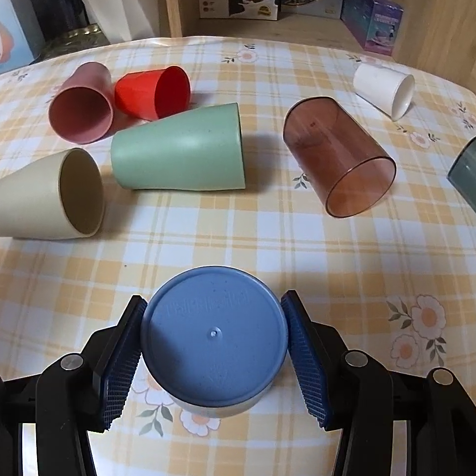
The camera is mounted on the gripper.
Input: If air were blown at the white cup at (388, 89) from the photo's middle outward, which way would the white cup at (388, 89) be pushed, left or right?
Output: Right
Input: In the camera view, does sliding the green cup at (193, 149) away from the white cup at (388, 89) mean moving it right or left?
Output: Left
